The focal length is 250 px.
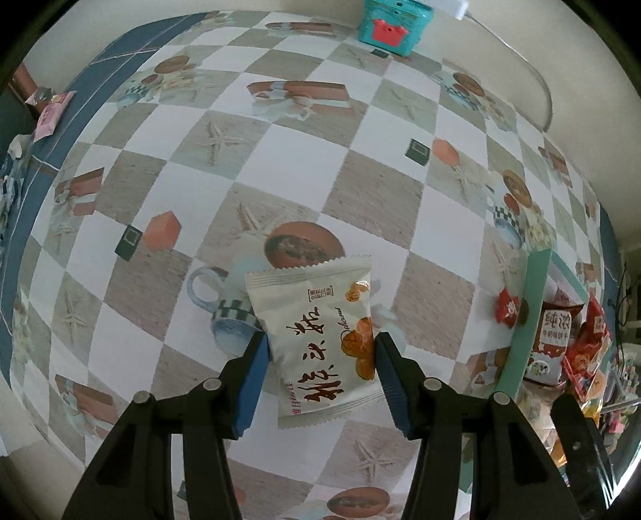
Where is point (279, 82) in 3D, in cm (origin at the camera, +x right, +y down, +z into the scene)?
(-3.8, -18.2, 17.8)

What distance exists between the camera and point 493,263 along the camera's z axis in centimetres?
17.3

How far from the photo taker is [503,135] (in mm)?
206

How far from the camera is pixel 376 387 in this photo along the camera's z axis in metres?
0.112

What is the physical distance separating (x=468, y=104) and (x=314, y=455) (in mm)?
390

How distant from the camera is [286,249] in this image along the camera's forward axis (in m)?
0.155

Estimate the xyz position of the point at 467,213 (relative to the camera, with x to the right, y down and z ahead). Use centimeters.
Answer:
(12.4, -5.2, 17.6)

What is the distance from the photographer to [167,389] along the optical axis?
5.16 inches

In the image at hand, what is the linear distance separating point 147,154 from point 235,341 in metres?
0.174

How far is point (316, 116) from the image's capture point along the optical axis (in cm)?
17.4

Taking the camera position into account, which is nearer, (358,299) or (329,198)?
(358,299)

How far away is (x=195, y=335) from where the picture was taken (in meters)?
0.140

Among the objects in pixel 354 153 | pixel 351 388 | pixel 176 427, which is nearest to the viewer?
pixel 176 427

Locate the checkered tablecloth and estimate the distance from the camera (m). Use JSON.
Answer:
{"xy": [385, 192], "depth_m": 0.169}

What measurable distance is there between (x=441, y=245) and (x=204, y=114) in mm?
226

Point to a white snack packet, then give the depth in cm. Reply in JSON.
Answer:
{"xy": [321, 344], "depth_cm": 11.6}

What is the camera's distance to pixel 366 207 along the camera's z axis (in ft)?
0.544

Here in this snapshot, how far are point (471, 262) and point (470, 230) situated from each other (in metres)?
0.028
